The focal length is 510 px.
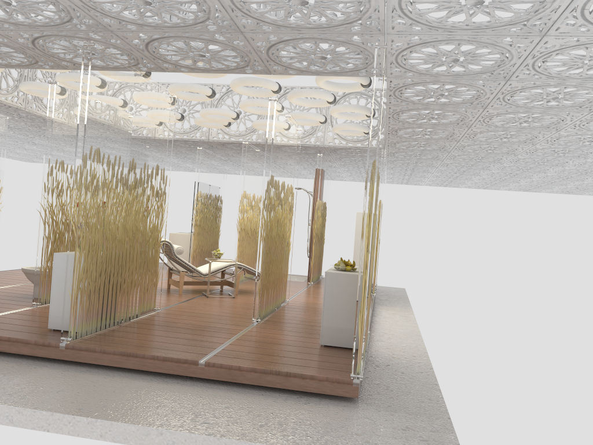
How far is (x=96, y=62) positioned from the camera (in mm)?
4495

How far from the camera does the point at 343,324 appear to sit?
4.96m

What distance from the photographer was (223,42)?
474 cm

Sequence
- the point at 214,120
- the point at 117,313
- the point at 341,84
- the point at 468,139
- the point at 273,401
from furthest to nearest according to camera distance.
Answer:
the point at 214,120, the point at 468,139, the point at 341,84, the point at 117,313, the point at 273,401

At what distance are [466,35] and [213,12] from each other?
2041 mm

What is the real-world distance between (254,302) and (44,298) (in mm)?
2452

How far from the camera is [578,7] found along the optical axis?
353cm

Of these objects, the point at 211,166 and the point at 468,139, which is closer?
the point at 468,139

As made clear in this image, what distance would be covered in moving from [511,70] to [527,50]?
1.89 feet

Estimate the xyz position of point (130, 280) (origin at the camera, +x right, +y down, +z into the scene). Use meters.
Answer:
(-1.74, 0.61, 5.40)

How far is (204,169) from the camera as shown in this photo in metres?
10.8

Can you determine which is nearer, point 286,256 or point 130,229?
point 130,229

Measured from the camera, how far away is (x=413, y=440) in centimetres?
330

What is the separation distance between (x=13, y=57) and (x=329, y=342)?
4.71 meters

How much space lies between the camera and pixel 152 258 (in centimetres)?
586

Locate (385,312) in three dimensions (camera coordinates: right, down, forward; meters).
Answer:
(1.48, 1.48, 8.51)

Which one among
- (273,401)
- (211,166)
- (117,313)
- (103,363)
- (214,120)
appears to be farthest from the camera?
(211,166)

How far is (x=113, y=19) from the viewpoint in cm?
439

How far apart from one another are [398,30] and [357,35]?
0.36 metres

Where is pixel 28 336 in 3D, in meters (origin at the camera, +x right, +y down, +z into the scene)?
(-2.37, 1.01, 4.54)

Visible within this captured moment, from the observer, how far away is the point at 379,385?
4.42 metres

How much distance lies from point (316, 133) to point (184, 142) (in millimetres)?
3033

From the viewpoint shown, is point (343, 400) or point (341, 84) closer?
point (343, 400)
